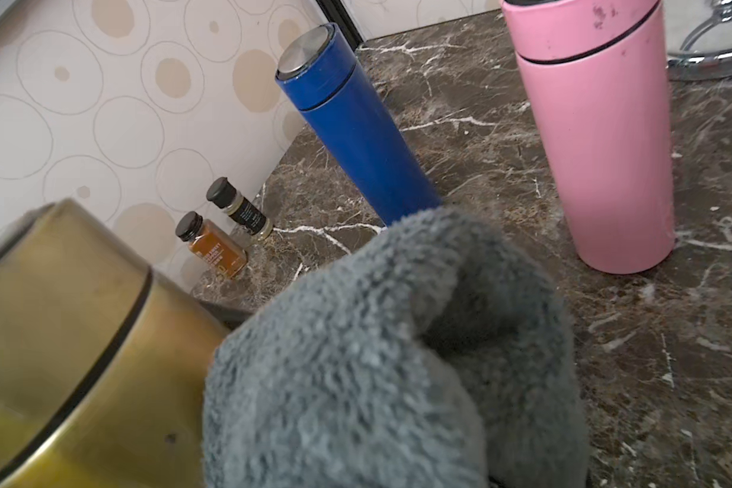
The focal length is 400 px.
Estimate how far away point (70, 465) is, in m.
0.083
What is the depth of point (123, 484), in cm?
8.9
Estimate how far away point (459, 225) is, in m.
0.062
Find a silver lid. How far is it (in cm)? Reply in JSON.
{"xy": [304, 50], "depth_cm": 31.7}
